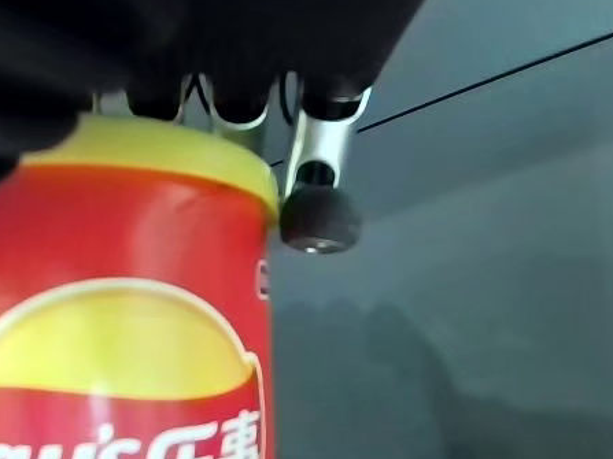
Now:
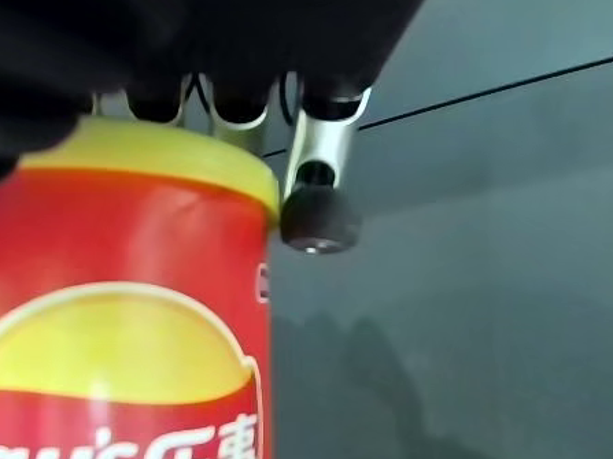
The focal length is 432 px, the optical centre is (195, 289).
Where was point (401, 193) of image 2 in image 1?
[503, 160]
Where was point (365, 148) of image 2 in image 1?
[461, 116]
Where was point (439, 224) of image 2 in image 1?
[548, 188]
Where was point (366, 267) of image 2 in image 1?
[467, 243]
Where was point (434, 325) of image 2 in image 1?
[545, 296]
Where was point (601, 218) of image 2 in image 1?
out of view
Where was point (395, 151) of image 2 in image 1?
[496, 116]
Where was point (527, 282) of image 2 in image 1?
out of view
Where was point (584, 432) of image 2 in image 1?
out of view
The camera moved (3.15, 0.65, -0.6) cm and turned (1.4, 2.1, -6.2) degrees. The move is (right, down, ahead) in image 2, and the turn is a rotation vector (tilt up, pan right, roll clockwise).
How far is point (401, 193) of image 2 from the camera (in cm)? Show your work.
Match in image 1: (503, 160)
Lens distortion: small
With the camera's turn undone = (503, 160) rotated by (-1.4, -2.1, 6.2) degrees = (489, 207)
Disparity in x = 489 - 401 = 88 px
Pixels from centre = 489 - 195 = 294 px
Depth = (focal length · move right - pixels from centre · move ahead) / disparity = (432 · 3.15 - 294 · (-0.6)) / 88 = (1360.8 - (-176.4)) / 88 = 1537.2 / 88 = 17.5 cm
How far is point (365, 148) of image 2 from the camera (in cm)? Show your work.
Match in image 1: (461, 116)
Lens distortion: small
With the camera's turn undone = (461, 116) rotated by (-1.4, -2.1, 6.2) degrees = (453, 160)
Disparity in x = 453 - 365 = 88 px
Pixels from centre = 453 - 195 = 258 px
Depth = (focal length · move right - pixels from centre · move ahead) / disparity = (432 · 3.15 - 258 · (-0.6)) / 88 = (1360.8 - (-154.8)) / 88 = 1515.6 / 88 = 17.2 cm
